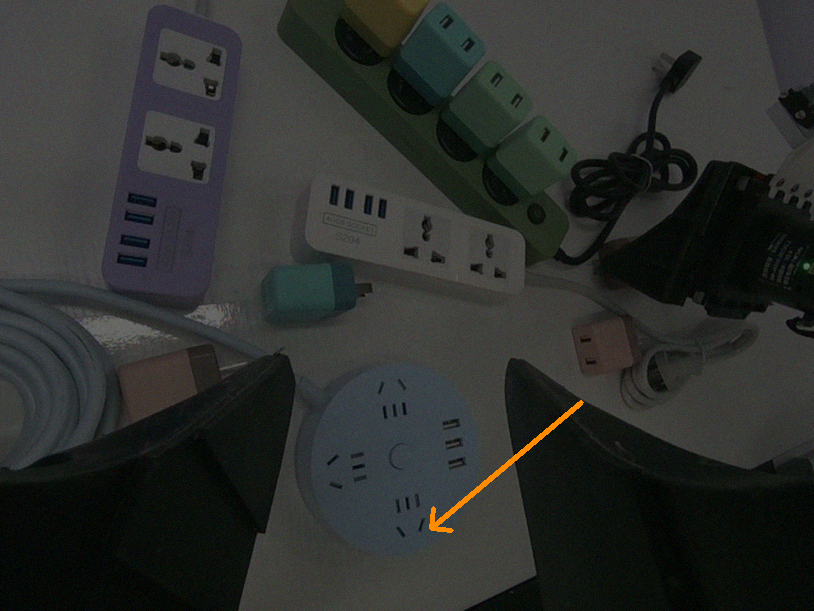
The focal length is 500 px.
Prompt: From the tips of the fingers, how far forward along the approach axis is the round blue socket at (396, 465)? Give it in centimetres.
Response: I'd say 2.8 centimetres.

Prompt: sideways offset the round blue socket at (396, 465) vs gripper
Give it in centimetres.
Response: Just about 0.5 centimetres left.

